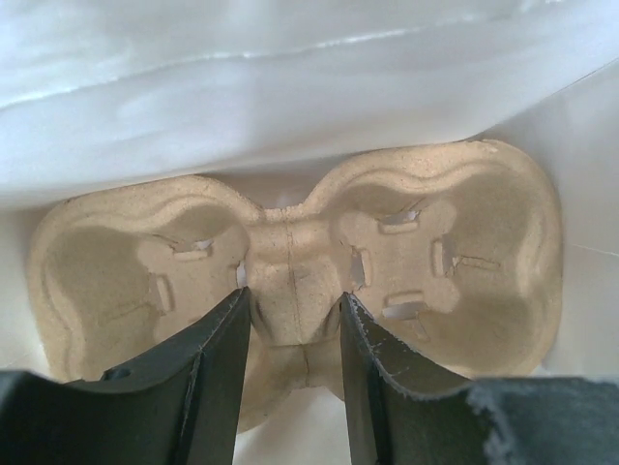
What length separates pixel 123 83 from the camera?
0.111 meters

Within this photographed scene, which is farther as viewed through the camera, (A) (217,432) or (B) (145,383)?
(A) (217,432)

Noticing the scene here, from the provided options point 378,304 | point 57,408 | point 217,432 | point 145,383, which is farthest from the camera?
point 378,304

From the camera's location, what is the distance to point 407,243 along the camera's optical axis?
0.521 feet

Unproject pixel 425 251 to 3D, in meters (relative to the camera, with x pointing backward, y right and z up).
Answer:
(-0.160, 0.046, -0.007)

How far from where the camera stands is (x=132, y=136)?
123mm

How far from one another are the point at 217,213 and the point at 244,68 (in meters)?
0.052

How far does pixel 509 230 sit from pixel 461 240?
0.019m

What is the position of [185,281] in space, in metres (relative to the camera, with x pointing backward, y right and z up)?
(-0.162, -0.056, -0.020)

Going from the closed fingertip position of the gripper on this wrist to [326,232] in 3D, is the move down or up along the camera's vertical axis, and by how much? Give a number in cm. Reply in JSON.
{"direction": "up", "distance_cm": 2.6}

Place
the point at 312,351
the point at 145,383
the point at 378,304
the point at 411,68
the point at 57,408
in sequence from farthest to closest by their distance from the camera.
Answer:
the point at 378,304
the point at 312,351
the point at 411,68
the point at 145,383
the point at 57,408

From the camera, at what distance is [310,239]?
0.135 m

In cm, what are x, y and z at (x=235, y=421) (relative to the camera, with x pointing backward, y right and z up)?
(-11.0, -2.4, -5.5)

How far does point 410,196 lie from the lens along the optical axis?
0.141m

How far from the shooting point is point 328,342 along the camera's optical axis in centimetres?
14.0

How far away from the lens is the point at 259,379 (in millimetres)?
137

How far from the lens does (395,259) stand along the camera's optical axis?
159 mm

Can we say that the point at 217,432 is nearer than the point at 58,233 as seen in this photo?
Yes

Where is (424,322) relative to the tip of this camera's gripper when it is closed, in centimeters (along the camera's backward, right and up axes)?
(-1.8, 5.6, -1.4)

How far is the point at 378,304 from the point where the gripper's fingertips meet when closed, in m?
0.037

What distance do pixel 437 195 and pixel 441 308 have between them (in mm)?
51

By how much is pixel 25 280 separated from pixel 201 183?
0.257ft

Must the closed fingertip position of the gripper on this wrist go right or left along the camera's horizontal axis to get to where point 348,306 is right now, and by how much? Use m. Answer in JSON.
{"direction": "right", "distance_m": 0.019}

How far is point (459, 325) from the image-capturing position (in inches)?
6.37

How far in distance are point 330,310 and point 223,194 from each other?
5.7 centimetres

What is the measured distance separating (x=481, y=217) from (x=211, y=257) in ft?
0.368

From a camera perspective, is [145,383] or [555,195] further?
[555,195]
